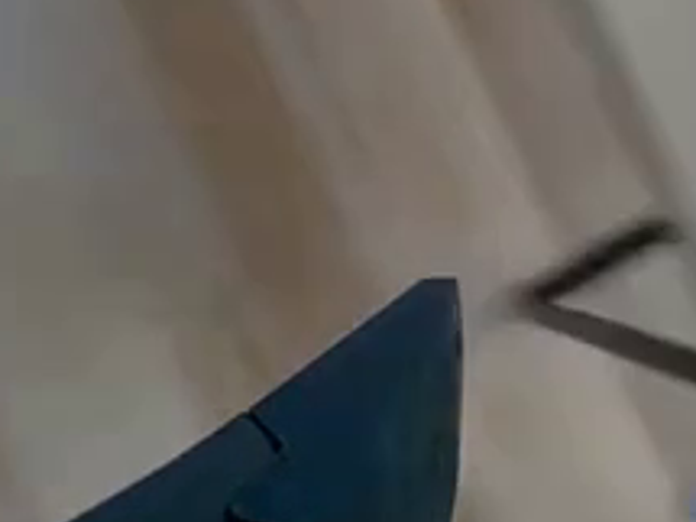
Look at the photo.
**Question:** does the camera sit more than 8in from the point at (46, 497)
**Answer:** Yes

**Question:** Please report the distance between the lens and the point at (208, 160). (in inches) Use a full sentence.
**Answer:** The distance from the camera to the point at (208, 160) is 13.0in.

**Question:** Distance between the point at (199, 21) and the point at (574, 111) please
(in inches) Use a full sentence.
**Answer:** Measured point to point, the point at (199, 21) and the point at (574, 111) are 5.0in apart.

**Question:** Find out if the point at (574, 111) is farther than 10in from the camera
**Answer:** Yes

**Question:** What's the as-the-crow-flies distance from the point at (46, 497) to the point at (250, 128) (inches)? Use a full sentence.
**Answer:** The 3D distance between the point at (46, 497) and the point at (250, 128) comes to 4.7in.

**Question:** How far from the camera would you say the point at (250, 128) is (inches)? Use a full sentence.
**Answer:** The point at (250, 128) has a depth from the camera of 13.1in.

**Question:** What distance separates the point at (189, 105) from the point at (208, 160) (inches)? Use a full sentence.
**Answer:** Measured point to point, the point at (189, 105) and the point at (208, 160) are 0.7in apart.

